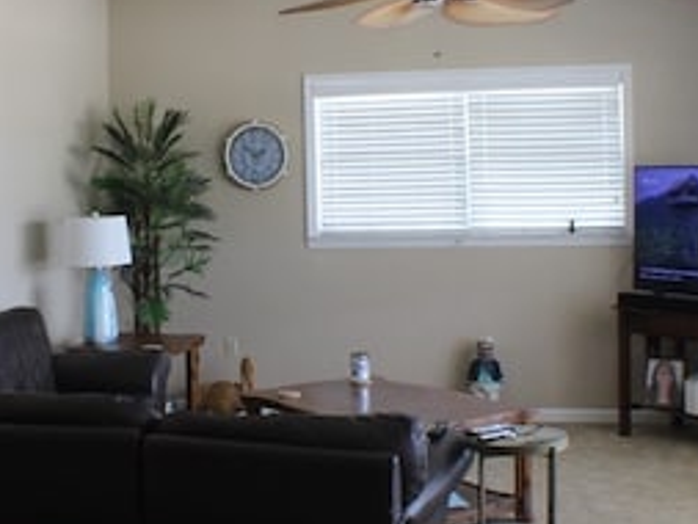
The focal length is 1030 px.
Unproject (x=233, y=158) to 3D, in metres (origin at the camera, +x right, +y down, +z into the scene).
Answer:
(-0.77, -0.68, 6.65)

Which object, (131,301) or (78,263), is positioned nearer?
(78,263)

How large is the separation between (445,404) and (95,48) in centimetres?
348

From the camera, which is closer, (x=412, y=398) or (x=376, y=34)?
(x=412, y=398)

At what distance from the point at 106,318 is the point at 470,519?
2429mm

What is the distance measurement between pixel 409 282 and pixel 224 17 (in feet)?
6.86

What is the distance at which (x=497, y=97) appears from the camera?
21.4 ft

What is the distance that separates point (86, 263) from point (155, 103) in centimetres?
153

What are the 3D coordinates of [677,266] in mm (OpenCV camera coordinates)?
(1810, 14, 6062)

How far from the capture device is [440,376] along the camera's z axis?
21.7 ft

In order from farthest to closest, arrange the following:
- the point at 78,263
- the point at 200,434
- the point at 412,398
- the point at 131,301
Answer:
the point at 131,301 → the point at 78,263 → the point at 412,398 → the point at 200,434

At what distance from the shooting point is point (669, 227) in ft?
20.0

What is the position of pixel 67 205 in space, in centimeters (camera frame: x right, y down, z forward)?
(-176, -35, 624)

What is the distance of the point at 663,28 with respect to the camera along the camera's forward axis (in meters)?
6.31

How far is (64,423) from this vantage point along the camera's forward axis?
10.1ft

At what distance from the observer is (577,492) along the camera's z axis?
16.9 feet

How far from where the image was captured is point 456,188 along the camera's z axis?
660 centimetres

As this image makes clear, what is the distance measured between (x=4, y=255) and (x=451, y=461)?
3.00 m

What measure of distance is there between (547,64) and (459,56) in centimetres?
53

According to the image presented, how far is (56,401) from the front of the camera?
10.3ft

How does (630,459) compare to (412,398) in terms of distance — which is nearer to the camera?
(412,398)

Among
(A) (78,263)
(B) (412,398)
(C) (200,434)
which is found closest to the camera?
(C) (200,434)

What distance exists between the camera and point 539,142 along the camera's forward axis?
651cm
